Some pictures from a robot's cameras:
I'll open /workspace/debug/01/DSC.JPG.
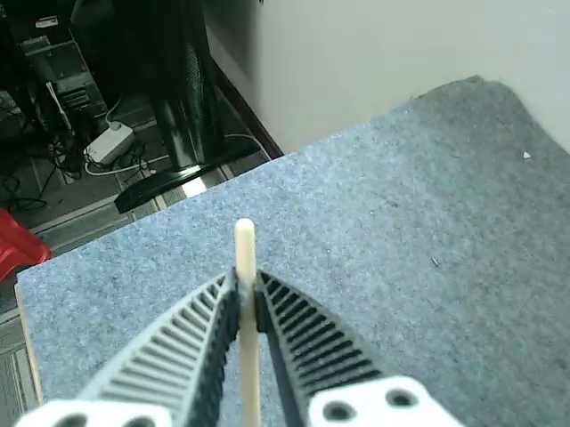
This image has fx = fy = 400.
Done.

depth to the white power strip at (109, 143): 1379 millimetres
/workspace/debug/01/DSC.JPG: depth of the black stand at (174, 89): 1068 millimetres
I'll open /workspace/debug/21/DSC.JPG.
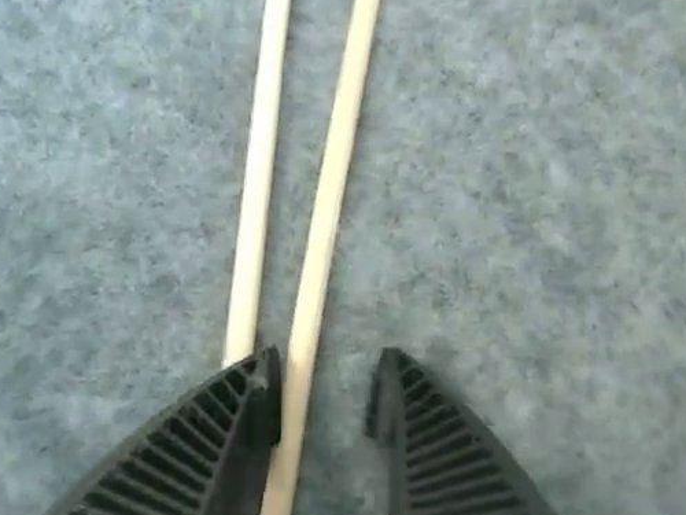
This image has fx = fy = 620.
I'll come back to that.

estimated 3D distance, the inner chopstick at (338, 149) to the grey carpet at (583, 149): 58 millimetres
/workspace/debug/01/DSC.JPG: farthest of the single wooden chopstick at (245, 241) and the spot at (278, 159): the spot at (278, 159)
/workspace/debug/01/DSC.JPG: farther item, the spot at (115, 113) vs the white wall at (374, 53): the spot at (115, 113)
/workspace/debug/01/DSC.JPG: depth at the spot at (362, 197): 445 millimetres
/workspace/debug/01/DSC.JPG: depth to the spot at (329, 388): 83 millimetres
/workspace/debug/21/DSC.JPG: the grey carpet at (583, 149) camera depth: 149 millimetres
